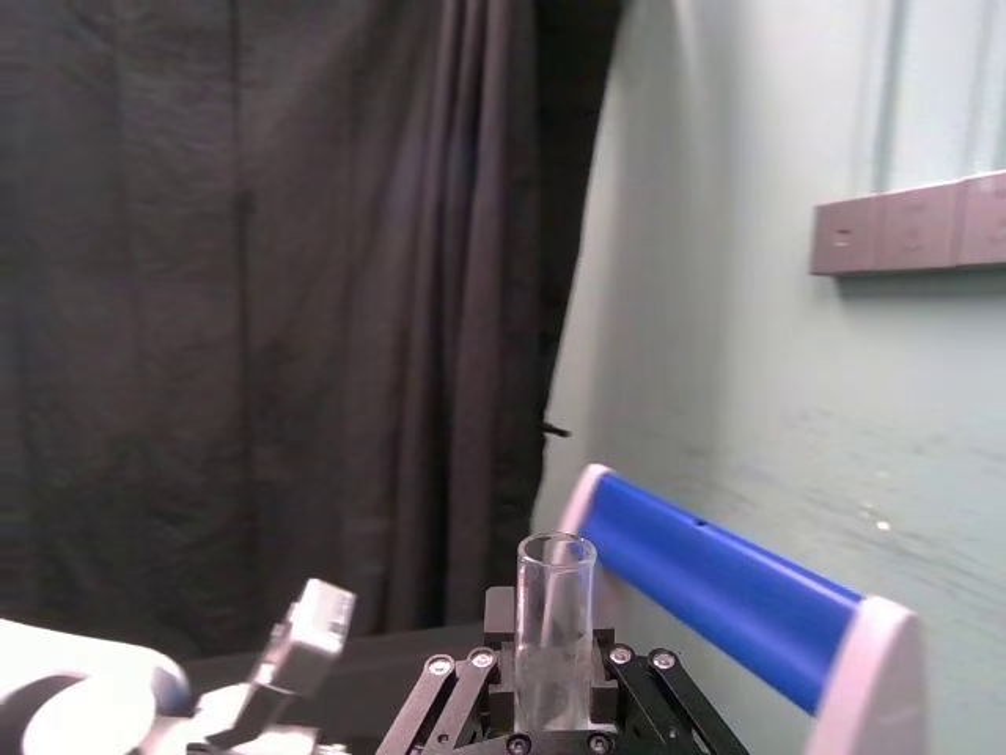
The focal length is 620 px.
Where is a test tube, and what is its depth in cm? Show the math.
Pixel: (546, 677)
Edge pixels: (516, 630), (591, 633)
Size in pixels = sqrt((591 - 516)**2 + (633 - 630)**2) = 75 px
Physical size ~ 1.7 cm
Distance from the camera = focal length * physical size / size in pixels = 620 * 1.7 / 75 = 14.1 cm
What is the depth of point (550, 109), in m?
1.093
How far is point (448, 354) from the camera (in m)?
1.008
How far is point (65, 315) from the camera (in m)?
1.033
